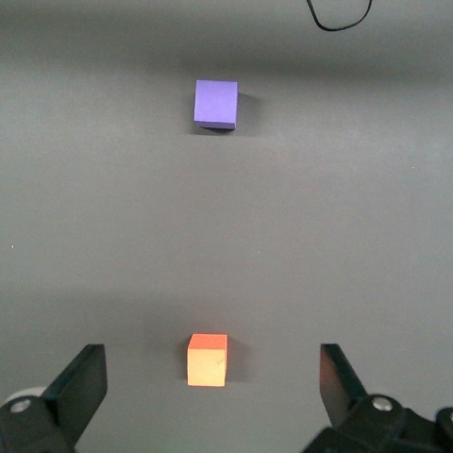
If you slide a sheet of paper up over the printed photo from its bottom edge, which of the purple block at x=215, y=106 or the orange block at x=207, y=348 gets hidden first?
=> The orange block.
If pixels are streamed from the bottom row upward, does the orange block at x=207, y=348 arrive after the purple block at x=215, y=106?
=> No.
